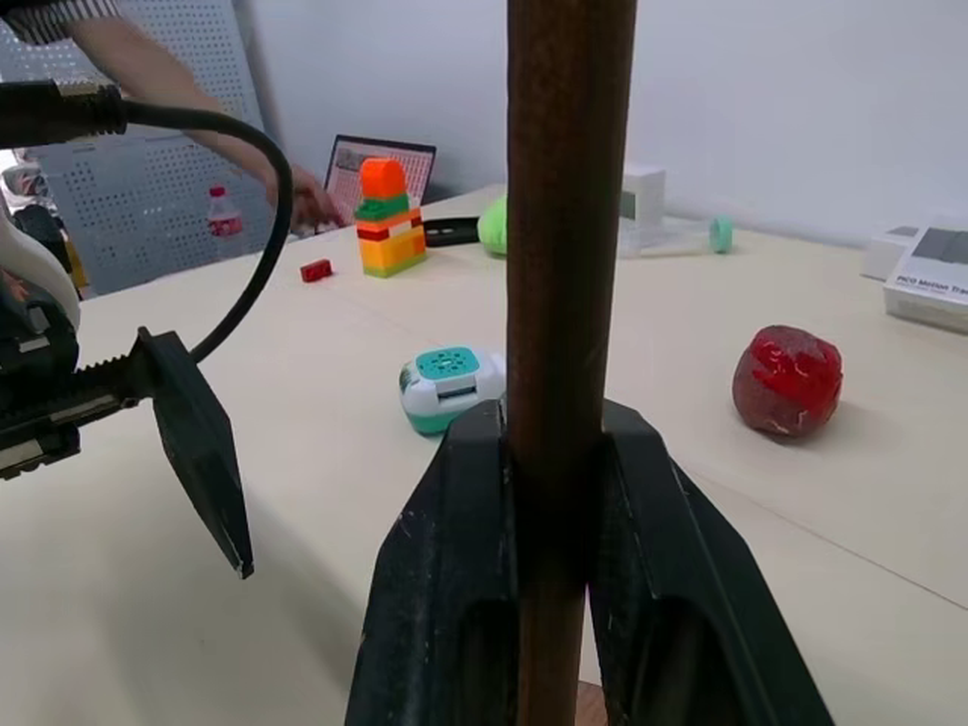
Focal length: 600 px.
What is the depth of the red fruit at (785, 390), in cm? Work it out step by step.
Physical size ≈ 5.7 cm
Endpoints: (774, 436), (800, 330)
Size in the image = √((800 - 774)² + (436 - 330)²) = 109 px
Depth = focal length · physical size / size in the image = 600 · 5.7 / 109 = 31.4 cm
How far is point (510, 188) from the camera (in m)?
0.066
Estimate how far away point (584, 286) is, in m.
0.066
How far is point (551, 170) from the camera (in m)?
0.062
